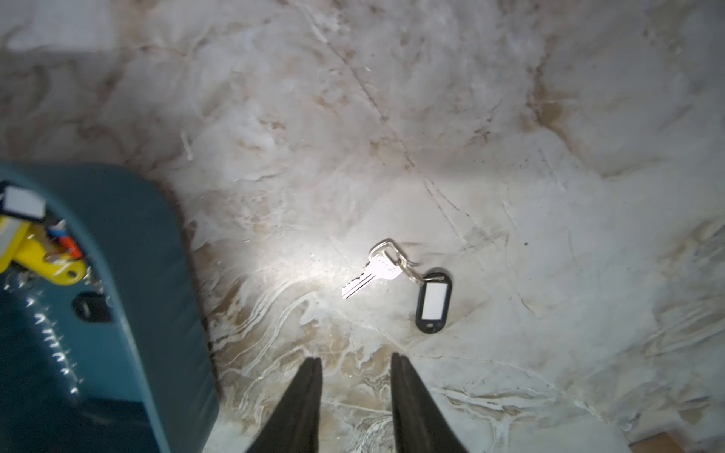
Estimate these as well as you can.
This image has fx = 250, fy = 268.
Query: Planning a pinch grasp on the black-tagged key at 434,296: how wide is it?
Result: Around 22 mm
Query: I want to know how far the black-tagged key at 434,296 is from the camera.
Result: Around 179 mm
